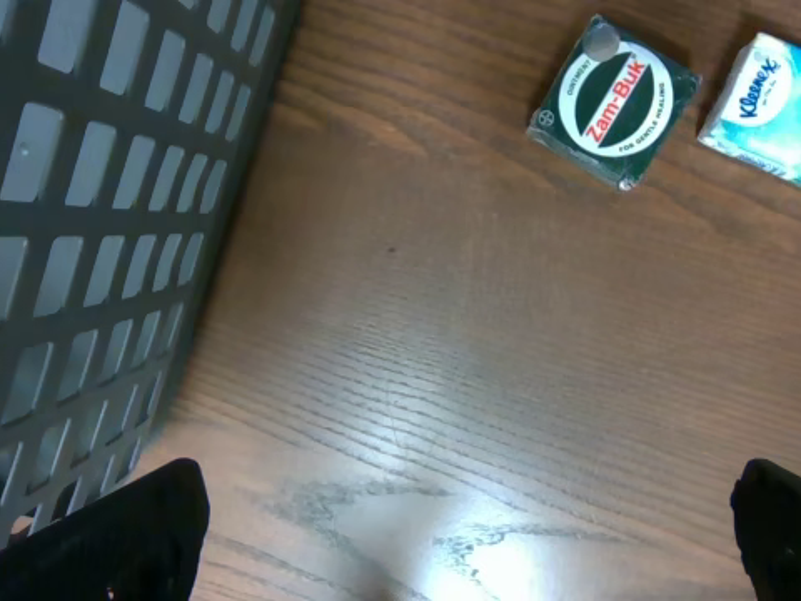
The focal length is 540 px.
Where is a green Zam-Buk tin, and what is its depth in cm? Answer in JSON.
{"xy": [621, 92], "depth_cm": 26.3}
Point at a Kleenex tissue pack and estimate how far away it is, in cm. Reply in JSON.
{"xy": [800, 114], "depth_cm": 25.7}
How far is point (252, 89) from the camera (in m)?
0.255
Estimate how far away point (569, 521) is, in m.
0.314
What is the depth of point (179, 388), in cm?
32.0
